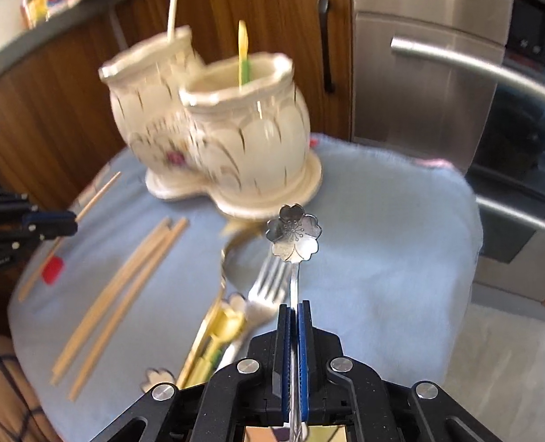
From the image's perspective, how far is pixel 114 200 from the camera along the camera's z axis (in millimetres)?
291

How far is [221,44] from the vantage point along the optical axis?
389 mm

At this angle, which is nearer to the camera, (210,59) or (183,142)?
(183,142)

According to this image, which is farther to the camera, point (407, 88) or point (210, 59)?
point (210, 59)

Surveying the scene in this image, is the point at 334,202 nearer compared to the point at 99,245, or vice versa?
the point at 334,202

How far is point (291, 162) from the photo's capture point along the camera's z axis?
7.53 inches

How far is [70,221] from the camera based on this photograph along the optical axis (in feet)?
0.69

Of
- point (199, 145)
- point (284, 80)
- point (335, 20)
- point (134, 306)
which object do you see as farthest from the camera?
point (335, 20)

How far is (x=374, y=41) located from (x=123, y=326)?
0.43 metres

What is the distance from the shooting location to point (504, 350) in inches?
19.10

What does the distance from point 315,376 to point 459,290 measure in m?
0.16

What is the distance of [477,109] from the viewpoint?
0.28 m

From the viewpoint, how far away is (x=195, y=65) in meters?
0.19

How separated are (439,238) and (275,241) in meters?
0.14

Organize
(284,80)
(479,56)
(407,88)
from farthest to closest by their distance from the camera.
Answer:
(407,88) → (479,56) → (284,80)

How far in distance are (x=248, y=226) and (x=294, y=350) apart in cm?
15.0

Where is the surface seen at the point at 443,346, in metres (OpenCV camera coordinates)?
(0.112, 0.082, 0.141)

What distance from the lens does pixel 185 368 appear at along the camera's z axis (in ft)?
0.52

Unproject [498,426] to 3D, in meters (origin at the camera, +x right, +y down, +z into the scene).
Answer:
(0.571, 0.514, 0.359)

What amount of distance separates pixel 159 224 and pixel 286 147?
5.91 inches

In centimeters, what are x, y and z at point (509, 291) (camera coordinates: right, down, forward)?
(60.1, 16.7, 48.8)

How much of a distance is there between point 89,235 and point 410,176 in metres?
0.35

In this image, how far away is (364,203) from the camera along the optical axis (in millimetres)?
225
